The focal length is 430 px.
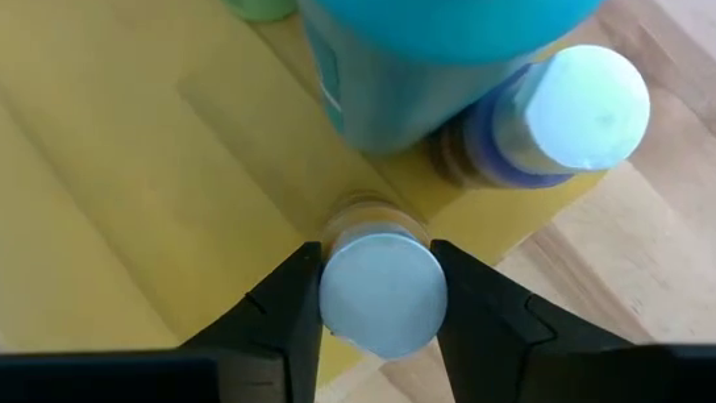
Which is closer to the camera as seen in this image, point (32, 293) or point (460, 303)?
point (460, 303)

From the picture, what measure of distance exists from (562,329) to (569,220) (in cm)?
14.2

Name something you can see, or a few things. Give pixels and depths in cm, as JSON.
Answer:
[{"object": "small white-capped bottle", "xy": [383, 291], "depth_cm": 8.9}]

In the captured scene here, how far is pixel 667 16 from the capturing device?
0.19 m

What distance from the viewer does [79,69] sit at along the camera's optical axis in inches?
7.39

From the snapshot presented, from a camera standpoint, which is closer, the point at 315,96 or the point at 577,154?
the point at 577,154

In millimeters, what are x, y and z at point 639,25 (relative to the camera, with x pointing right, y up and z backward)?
(125, 78, -191)

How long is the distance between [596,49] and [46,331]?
235mm

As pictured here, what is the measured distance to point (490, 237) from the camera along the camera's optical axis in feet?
0.63

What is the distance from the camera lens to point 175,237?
0.624 ft

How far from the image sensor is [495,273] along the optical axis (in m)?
0.09

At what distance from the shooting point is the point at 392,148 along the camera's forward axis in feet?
0.55

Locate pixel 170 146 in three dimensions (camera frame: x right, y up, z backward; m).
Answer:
(-0.084, 0.025, -0.189)

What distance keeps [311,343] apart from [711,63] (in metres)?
0.22

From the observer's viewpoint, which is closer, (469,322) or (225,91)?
(469,322)

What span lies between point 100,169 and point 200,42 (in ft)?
0.24

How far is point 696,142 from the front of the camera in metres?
0.19

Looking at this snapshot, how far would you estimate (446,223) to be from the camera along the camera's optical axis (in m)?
0.19
